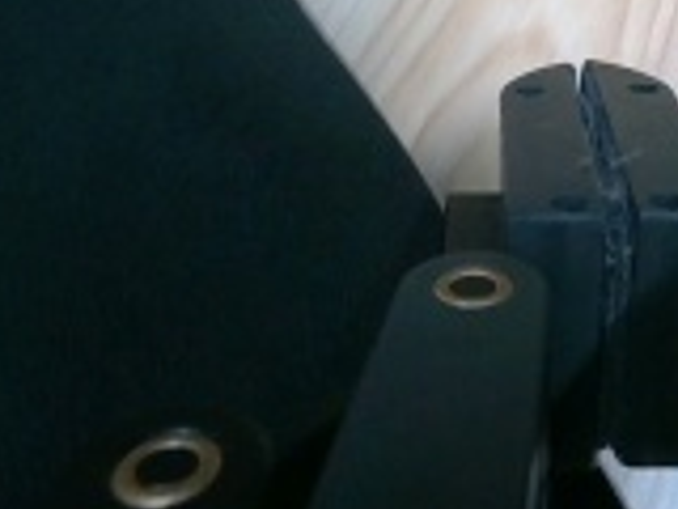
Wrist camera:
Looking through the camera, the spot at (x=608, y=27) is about 0.119 metres away.
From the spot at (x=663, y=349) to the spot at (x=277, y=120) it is 0.048 metres.
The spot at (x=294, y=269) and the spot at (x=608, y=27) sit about 0.054 metres from each other.
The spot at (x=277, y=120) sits 0.104 metres from the camera.
